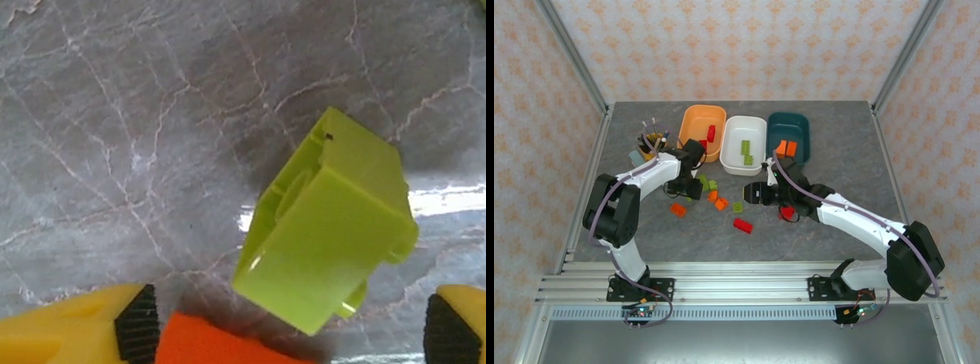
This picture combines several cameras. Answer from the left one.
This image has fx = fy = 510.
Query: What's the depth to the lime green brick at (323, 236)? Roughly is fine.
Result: 4 inches or so.
